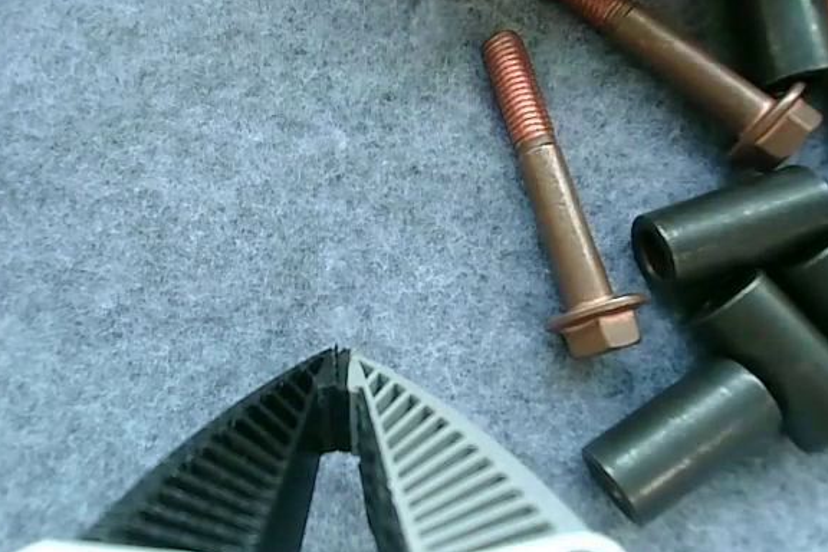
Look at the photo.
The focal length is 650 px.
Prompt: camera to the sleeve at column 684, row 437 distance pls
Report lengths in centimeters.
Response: approximately 11.6cm

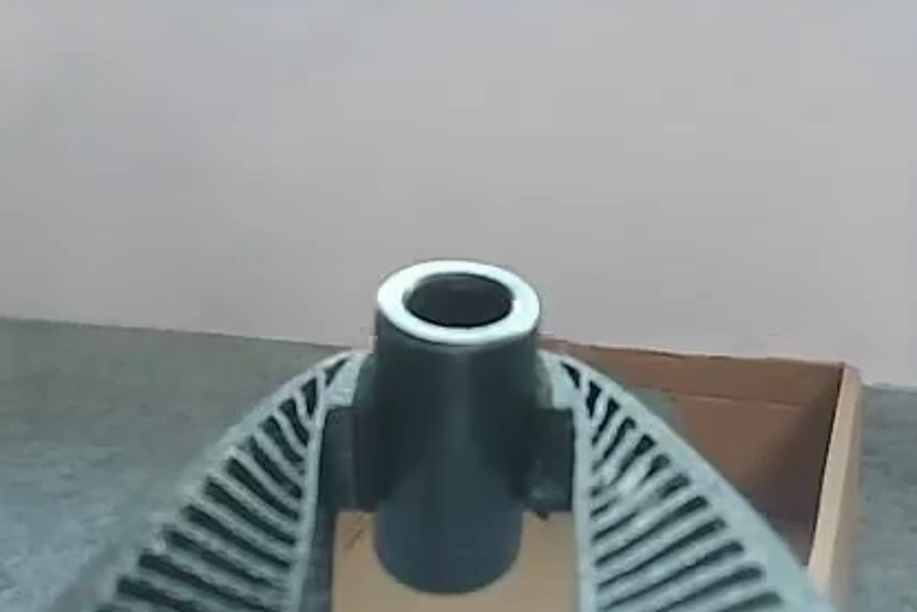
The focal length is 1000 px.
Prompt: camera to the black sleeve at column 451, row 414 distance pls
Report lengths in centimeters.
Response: approximately 11.0cm

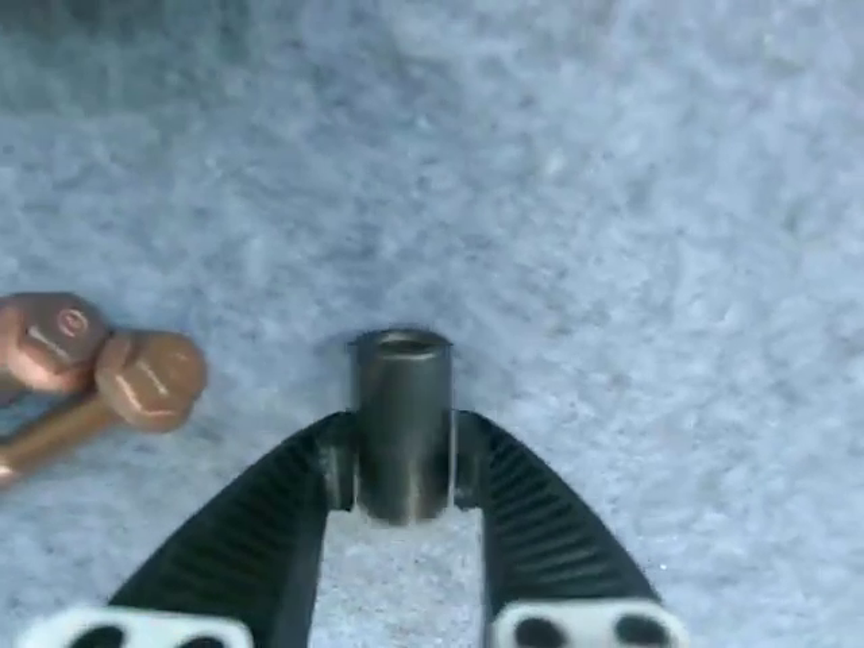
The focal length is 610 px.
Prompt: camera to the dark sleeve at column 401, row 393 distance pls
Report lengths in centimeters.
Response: approximately 10.4cm

